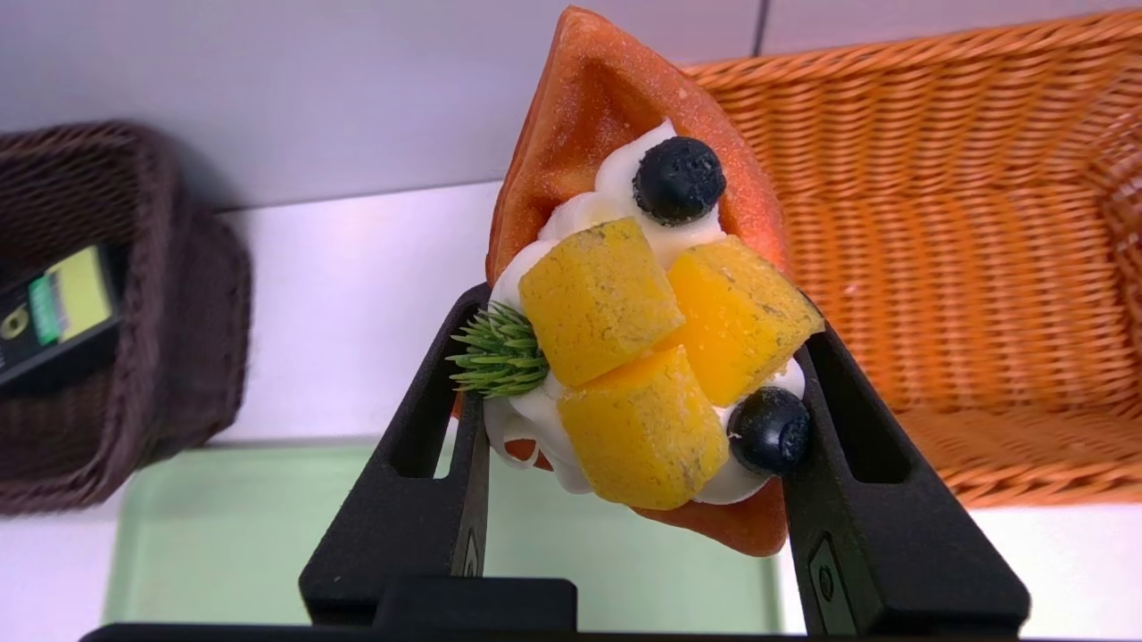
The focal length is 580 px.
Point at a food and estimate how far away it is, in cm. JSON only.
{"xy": [640, 417], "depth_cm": 8.5}
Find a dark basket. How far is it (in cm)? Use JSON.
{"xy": [89, 176], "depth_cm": 32.4}
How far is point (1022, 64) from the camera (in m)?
0.253
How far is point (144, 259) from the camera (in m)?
0.280
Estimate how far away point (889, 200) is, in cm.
32.0
